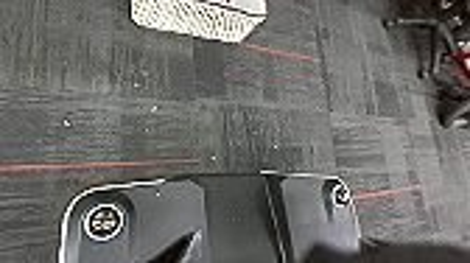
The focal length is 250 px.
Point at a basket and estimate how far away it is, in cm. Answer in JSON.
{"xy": [200, 15], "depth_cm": 77.1}
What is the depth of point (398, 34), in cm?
158.7
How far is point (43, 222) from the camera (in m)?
0.581
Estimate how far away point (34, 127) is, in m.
0.608
